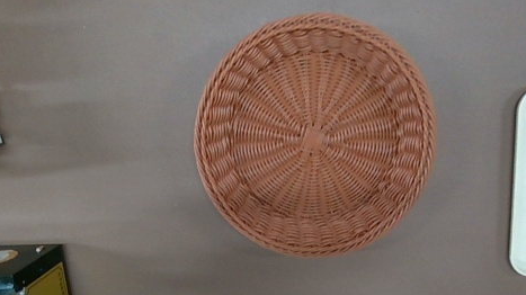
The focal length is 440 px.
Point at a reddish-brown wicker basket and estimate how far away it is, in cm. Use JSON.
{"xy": [318, 122], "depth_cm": 56.2}
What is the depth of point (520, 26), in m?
0.54
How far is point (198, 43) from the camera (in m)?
0.55
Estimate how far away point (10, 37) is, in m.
0.56
